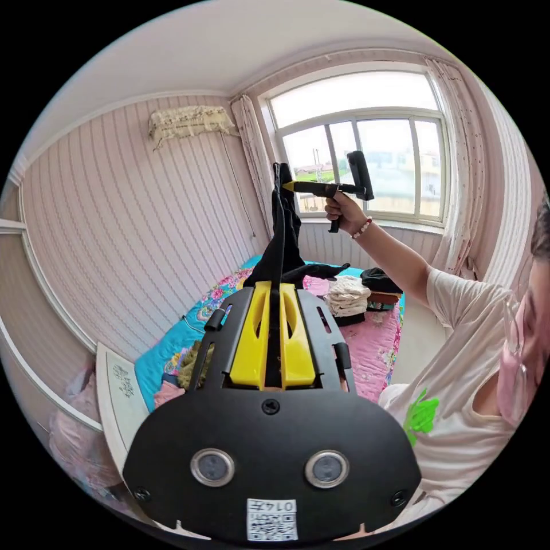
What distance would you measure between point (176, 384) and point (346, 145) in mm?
2928

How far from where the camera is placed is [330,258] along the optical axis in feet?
7.542

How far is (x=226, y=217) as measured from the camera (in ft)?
6.415

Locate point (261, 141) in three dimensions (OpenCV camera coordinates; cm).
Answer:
(-19.8, -185.1, 165.4)

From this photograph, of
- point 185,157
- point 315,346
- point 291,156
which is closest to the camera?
point 315,346

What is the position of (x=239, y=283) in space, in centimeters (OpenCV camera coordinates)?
(-45.5, 2.8, 193.3)

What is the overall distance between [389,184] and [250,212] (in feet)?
6.243

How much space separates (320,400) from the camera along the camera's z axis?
47 millimetres

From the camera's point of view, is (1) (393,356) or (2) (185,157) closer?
(1) (393,356)

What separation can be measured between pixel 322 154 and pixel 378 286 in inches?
69.70

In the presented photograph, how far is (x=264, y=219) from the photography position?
7.802ft

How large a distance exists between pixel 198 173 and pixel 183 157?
27.9 centimetres

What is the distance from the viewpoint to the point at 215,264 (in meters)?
1.968

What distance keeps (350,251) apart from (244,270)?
1476 mm

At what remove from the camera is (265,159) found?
5.882 ft

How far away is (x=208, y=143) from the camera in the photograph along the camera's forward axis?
56.80 inches

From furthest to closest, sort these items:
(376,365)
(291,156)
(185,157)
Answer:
1. (291,156)
2. (185,157)
3. (376,365)

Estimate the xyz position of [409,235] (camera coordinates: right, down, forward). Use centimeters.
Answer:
(150.9, -51.3, 141.6)

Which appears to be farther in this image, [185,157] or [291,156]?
[291,156]

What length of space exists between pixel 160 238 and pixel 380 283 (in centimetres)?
200.7

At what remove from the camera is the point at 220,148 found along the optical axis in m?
1.588

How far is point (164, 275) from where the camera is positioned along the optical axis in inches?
57.83

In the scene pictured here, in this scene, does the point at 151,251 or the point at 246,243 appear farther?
the point at 246,243
